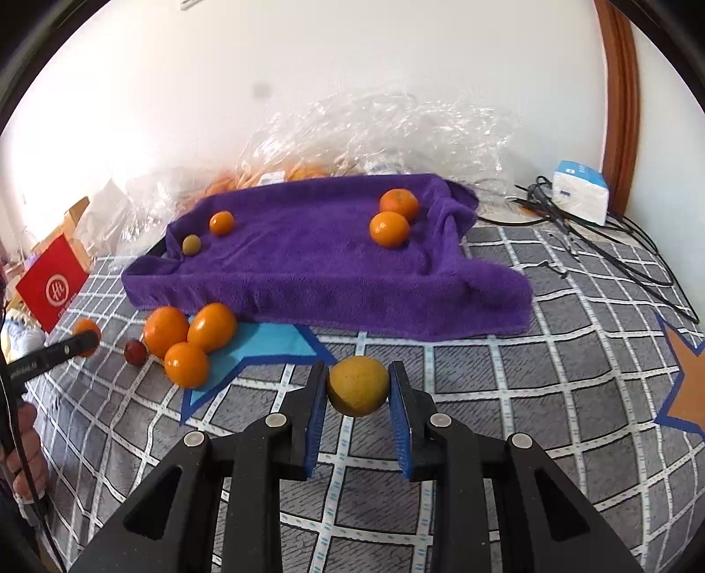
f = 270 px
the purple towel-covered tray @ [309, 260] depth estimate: 240 mm
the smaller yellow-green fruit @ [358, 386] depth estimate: 98 mm
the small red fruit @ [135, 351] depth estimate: 164 mm
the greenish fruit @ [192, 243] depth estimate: 274 mm
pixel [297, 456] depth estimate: 63 mm
